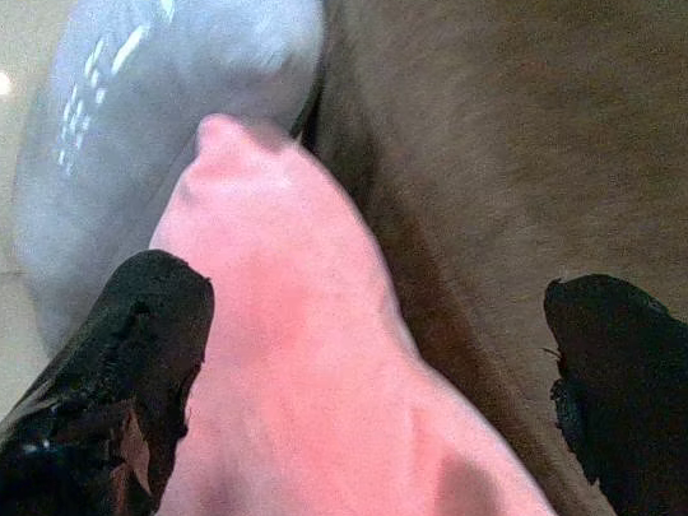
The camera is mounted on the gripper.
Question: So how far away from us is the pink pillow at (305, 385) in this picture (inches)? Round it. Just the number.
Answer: 7

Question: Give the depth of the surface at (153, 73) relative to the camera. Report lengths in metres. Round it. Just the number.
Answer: 0.23

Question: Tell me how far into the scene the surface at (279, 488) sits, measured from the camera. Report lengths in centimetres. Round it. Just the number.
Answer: 16

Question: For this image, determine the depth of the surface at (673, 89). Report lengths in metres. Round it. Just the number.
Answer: 0.19

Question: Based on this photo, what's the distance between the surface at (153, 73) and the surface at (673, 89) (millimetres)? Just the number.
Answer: 216

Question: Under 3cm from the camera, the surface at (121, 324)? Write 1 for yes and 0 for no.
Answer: 0

